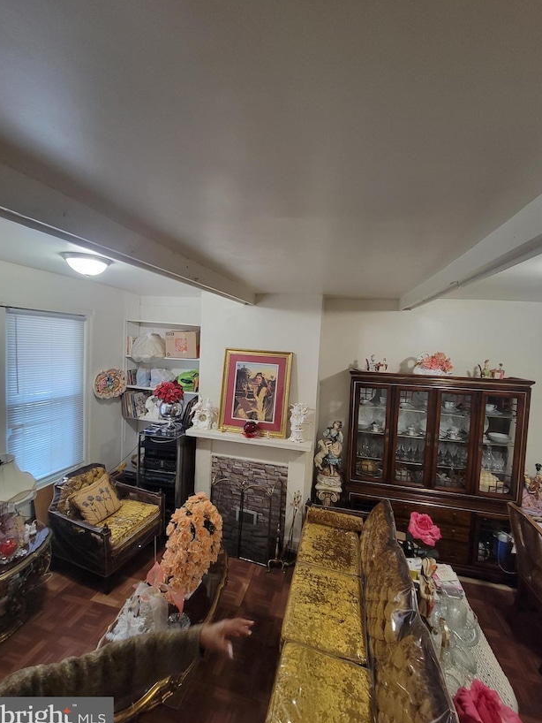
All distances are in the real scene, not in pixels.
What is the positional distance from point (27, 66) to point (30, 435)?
118 inches

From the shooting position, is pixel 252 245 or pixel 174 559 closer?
pixel 252 245

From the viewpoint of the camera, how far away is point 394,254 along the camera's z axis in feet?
4.62

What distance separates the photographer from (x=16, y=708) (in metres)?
1.05

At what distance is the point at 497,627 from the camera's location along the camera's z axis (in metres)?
2.15

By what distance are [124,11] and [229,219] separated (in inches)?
27.2

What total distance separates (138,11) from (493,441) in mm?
3292

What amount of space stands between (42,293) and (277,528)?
9.81ft

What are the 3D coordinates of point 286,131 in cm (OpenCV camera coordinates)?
(3, -47, 60)

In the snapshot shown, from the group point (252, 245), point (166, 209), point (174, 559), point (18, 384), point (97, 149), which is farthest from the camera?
point (18, 384)

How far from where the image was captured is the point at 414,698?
1.11m

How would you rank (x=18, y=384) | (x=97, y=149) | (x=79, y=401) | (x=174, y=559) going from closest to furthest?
(x=97, y=149)
(x=174, y=559)
(x=18, y=384)
(x=79, y=401)

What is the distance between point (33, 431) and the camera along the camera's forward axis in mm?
2671

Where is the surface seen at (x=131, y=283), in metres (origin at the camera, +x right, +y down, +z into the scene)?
(-1.38, -0.78, 2.96)

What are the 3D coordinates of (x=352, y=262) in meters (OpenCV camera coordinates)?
(0.44, -0.53, 1.58)

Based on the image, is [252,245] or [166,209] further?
[252,245]

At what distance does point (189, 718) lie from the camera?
1.56 meters

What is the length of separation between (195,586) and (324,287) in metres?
2.23

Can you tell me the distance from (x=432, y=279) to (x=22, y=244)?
8.20ft

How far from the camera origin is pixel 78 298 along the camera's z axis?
9.65 feet

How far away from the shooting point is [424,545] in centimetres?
252

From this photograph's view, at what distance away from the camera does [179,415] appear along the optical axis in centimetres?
326
